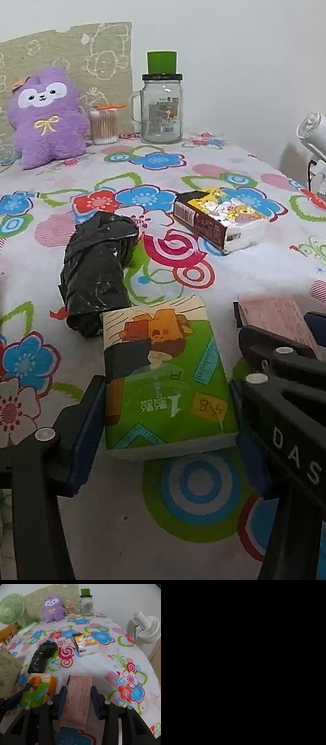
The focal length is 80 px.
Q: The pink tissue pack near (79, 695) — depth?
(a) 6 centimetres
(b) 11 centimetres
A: (b) 11 centimetres
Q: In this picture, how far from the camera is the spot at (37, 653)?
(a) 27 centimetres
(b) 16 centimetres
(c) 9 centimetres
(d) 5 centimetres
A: (b) 16 centimetres
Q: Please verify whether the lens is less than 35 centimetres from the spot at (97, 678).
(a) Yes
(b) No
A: (a) Yes
